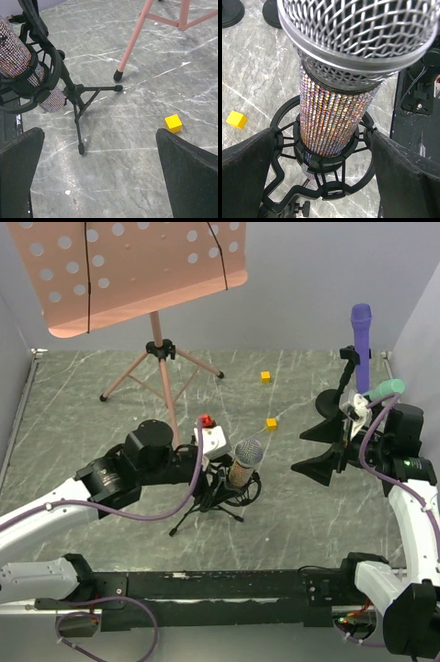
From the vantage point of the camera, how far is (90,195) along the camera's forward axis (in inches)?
13.93

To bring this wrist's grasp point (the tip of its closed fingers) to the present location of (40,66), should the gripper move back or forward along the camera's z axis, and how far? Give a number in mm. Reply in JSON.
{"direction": "forward", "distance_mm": 85}

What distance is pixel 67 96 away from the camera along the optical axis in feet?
1.238

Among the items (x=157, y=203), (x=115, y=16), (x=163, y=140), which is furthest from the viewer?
(x=115, y=16)

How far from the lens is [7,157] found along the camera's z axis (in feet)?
0.322

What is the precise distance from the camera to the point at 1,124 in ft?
1.568

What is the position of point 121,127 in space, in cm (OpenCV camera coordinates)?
(2.6, 4.0, 41.6)

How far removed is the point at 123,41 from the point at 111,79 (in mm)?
140

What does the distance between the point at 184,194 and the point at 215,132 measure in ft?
1.053

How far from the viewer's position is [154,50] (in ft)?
1.693

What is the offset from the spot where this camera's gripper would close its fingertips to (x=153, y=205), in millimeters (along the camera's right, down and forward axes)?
(83, 142, 179)

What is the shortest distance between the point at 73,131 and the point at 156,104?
191mm

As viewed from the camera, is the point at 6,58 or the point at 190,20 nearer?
the point at 6,58

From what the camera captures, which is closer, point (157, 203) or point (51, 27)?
point (157, 203)

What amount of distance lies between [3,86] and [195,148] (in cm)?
21.9

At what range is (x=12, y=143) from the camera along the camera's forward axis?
0.108 m

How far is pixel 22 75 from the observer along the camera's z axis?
0.219 m

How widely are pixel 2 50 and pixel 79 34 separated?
457 millimetres

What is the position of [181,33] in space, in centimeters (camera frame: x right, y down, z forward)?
(19.7, -20.3, 53.2)

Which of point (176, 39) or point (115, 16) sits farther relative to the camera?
point (115, 16)

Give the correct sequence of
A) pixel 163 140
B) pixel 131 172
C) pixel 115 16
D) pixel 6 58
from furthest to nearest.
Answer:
pixel 115 16 → pixel 131 172 → pixel 6 58 → pixel 163 140

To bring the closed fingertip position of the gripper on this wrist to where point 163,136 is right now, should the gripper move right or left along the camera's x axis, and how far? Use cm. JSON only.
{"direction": "right", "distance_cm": 4.5}

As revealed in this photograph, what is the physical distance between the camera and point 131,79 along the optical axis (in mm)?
480

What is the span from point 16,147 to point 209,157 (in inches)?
3.88

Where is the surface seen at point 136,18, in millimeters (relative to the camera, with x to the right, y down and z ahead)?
(83, -278, 605)

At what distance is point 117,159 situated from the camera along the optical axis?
38.1cm

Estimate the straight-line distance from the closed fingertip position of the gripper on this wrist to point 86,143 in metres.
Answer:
0.270
